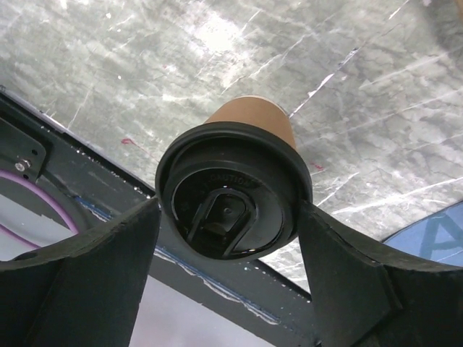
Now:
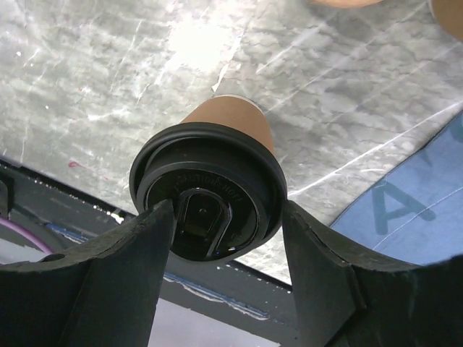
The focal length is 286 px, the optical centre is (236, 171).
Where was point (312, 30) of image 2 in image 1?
[432, 58]
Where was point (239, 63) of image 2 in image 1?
[346, 76]
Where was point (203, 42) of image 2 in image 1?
[317, 46]
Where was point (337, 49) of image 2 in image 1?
[448, 82]
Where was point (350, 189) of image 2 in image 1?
[407, 215]
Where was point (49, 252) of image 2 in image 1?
[73, 227]
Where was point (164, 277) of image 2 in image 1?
[185, 271]
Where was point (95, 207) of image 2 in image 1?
[135, 188]
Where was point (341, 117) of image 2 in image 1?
[425, 146]
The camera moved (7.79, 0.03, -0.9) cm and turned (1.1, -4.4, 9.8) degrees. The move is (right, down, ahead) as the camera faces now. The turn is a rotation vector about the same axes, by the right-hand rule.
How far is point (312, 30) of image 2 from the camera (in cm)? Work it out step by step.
Match in image 1: (432, 58)
Lens distortion: small
Corrected for the turn = (432, 58) rotated by (-1.1, 4.4, -9.8) degrees = (441, 23)
Shift in x = 441 - 312 = 129 px
Pixels from centre = 441 - 236 = 205 px
Depth = (focal length * move right - pixels from centre * move ahead) / shift = (286 * 7.79 - 205 * (-0.9)) / 129 = (2227.94 - (-184.5)) / 129 = 2412.44 / 129 = 18.7 cm
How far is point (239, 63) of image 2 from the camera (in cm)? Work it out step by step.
Match in image 1: (346, 76)
Lens distortion: small
Corrected for the turn = (346, 76) rotated by (-1.1, 4.4, -9.8) degrees = (353, 60)
Shift in x = 353 - 239 = 114 px
Pixels from centre = 353 - 236 = 117 px
Depth = (focal length * move right - pixels from centre * move ahead) / shift = (286 * 7.79 - 117 * (-0.9)) / 114 = (2227.94 - (-105.3)) / 114 = 2333.24 / 114 = 20.5 cm
